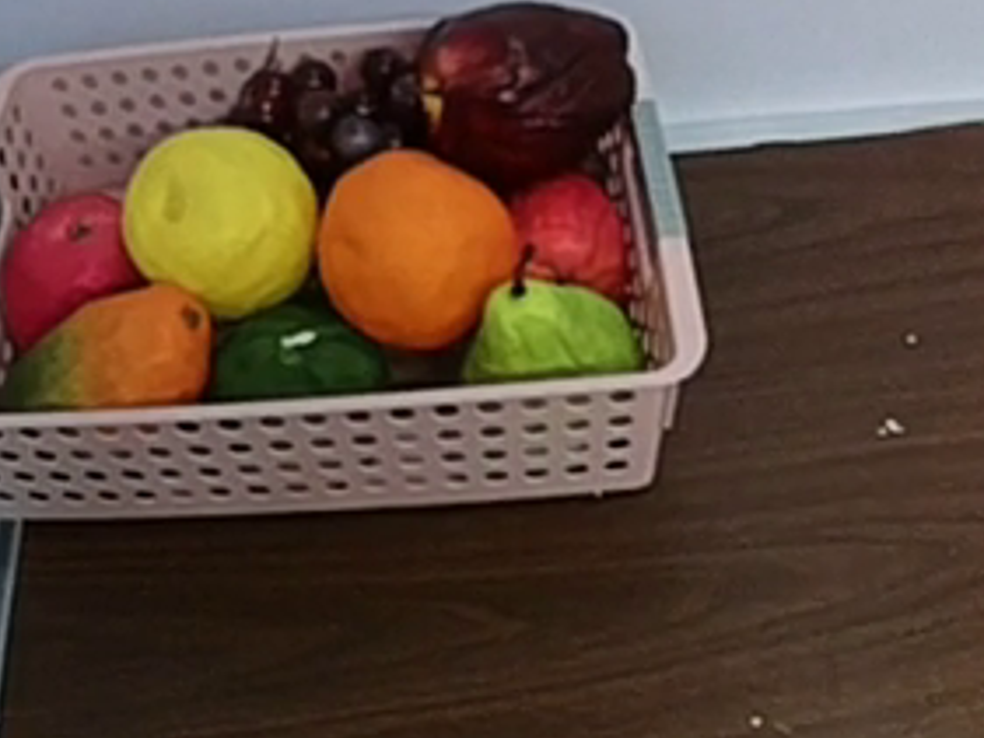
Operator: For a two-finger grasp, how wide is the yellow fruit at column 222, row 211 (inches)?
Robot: about 3.0 inches
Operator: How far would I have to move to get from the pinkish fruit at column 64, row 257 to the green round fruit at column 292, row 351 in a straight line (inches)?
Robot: about 4.1 inches
